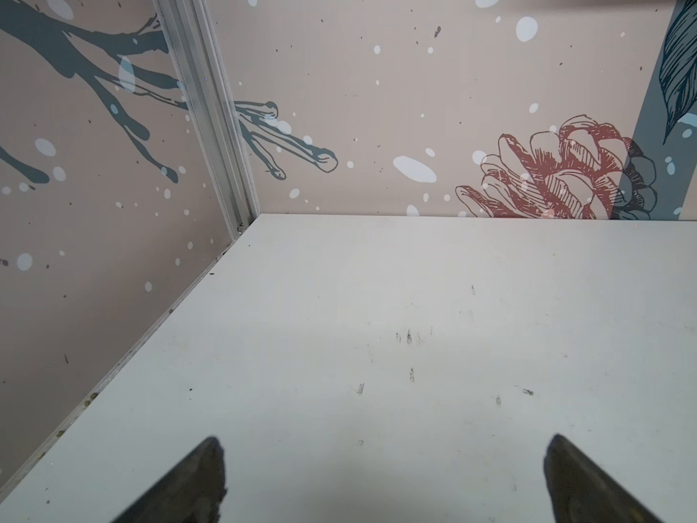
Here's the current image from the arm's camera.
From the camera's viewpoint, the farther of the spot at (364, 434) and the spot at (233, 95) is the spot at (233, 95).
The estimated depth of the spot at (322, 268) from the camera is 0.374 m.
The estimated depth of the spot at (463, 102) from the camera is 0.408 m.
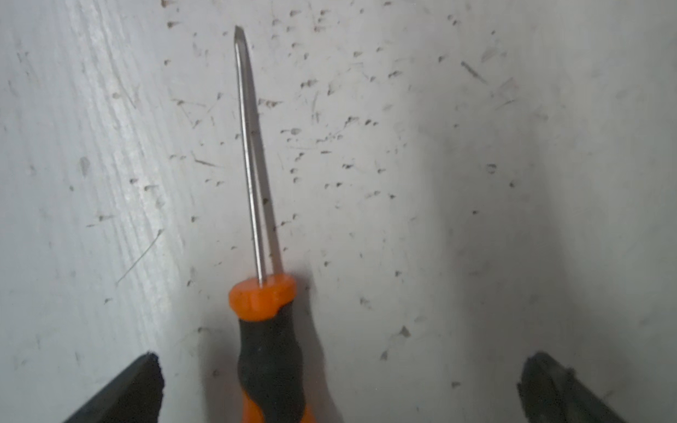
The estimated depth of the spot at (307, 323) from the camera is 0.126 m.
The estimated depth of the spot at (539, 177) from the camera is 0.130 m.
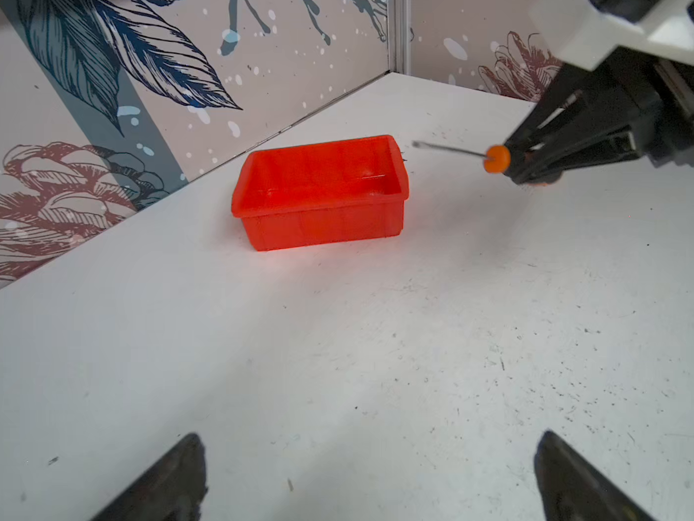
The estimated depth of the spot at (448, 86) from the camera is 0.685 m.
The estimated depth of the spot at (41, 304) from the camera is 0.396 m.
